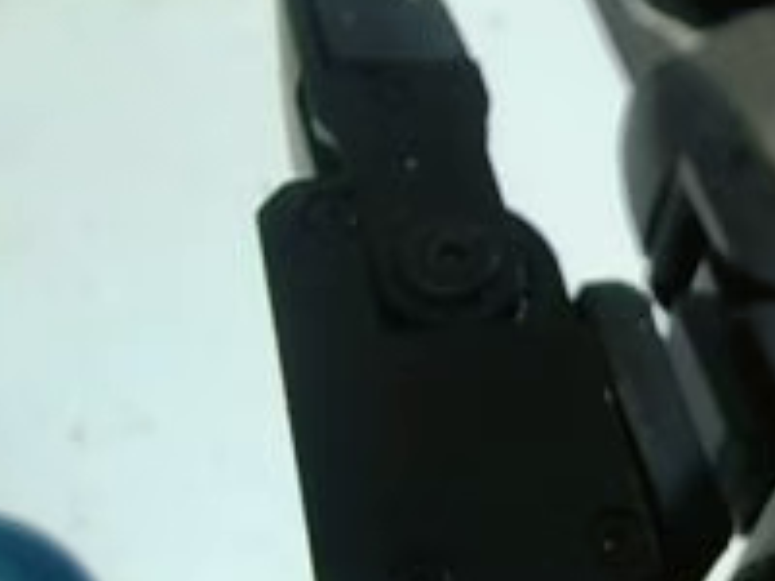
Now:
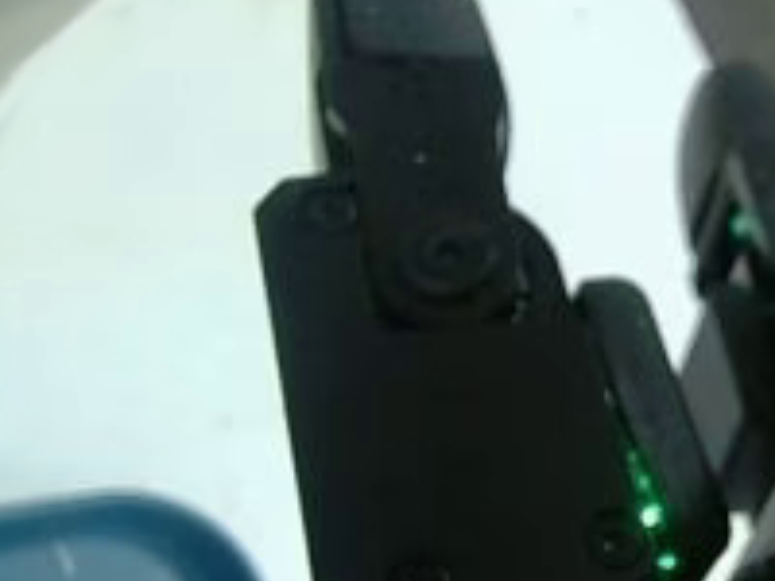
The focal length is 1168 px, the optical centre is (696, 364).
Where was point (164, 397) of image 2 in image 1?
[17, 405]
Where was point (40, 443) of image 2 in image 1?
out of view
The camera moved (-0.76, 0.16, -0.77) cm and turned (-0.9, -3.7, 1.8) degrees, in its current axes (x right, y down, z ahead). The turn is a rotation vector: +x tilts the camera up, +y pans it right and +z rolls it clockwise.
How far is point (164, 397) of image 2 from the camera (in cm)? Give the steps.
Match in image 1: (17, 405)
Lens distortion: small
Without the rotation = (17, 405) rotated by (0.9, 3.7, -1.8) degrees = (116, 405)
Parallax in x = 116 - 164 = -48 px
Pixels from centre = 116 - 696 = -580 px
Depth = (focal length · move right - pixels from centre · move ahead) / parallax = (1168 · (-0.76) - (-580) · (-0.77)) / (-48) = (-887.68 - 446.6) / (-48) = -1334.28 / (-48) = 27.8 cm
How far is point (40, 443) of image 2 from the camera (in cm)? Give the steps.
Match in image 1: out of view, so can't triangulate
Estimated depth ≈ 24.7 cm
